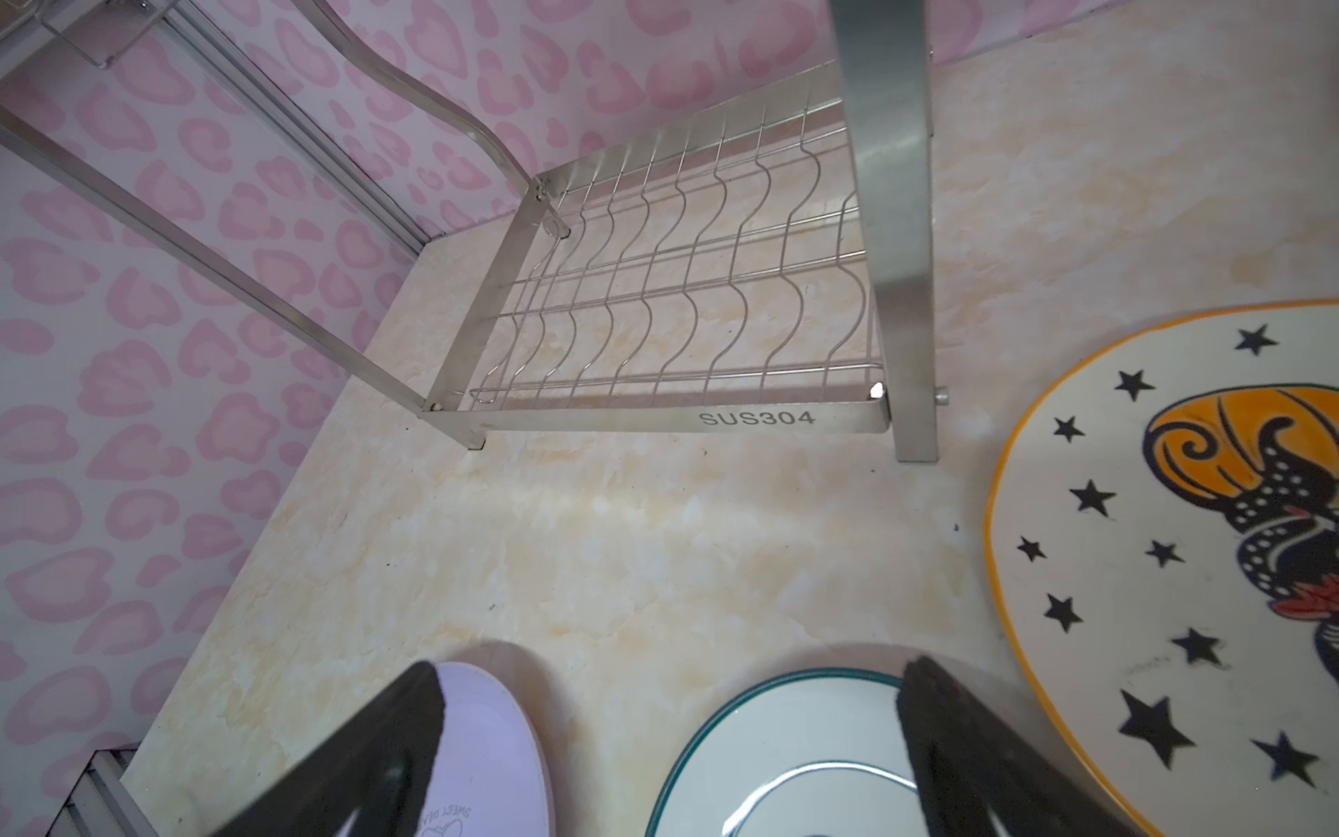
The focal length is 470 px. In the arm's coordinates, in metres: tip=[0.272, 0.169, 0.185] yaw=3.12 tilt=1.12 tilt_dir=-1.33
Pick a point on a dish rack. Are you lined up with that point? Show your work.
Dish rack: pixel (718, 298)
Where the gripper would land, going straight down: (828, 724)
Error right in the image ≈ -0.035 m
Error up in the image ≈ 0.287 m
Image right, in the arm's axes = (cos(yaw), sin(yaw)) = (cos(3.12), sin(3.12)) = (-1.000, 0.022)
Image up, in the arm's axes = (-sin(yaw), cos(yaw)) = (-0.022, -1.000)
Move = error right * image right + error up * image up = -0.035 * (-1.000, 0.022) + 0.287 * (-0.022, -1.000) = (0.029, -0.288) m
Target = tip + move = (0.272, 0.169) + (0.029, -0.288) = (0.301, -0.119) m
Length of the move = sqrt(0.029^2 + (-0.288)^2) = 0.289 m
Lined up (within 0.02 m)? 0.289 >= 0.02, so no
